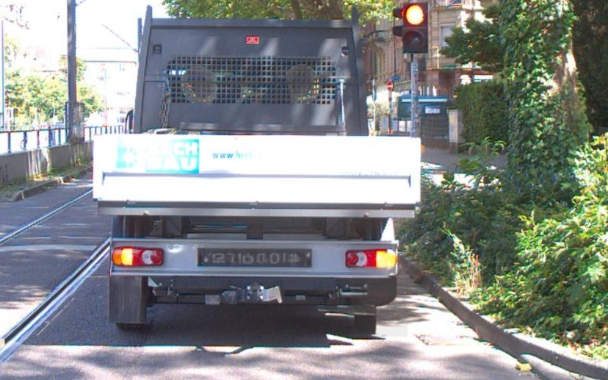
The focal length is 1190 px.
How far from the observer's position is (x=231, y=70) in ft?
32.5

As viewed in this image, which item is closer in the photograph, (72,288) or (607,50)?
(72,288)

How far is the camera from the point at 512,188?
37.3 feet

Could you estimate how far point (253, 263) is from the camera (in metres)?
7.97

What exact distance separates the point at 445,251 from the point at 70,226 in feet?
22.1

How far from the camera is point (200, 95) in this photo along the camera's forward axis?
993 cm

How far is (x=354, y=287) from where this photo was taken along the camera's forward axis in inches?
314

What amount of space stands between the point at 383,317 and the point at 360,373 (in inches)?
47.4

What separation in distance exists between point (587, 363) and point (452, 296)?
2.88 m

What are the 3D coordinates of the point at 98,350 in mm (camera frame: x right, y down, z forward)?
(-1370, 1018, 7907)

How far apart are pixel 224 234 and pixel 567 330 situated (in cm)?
250

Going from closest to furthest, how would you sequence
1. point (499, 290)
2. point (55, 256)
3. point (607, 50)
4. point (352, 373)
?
point (352, 373)
point (499, 290)
point (55, 256)
point (607, 50)

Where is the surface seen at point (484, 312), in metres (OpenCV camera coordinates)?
(1.36, 0.87, 9.09)

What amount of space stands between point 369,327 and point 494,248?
8.61 ft

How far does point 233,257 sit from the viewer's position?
793cm

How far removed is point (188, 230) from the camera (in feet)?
30.4

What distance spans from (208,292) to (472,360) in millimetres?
2041

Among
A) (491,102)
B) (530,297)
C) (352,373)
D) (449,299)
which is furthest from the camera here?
(491,102)

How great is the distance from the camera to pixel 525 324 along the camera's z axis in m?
8.45

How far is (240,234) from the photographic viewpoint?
8.69m

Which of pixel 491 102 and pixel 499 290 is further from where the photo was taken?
pixel 491 102

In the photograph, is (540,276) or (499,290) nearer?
(540,276)

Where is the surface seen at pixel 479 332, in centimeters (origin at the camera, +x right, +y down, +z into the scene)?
(128, 99, 882)
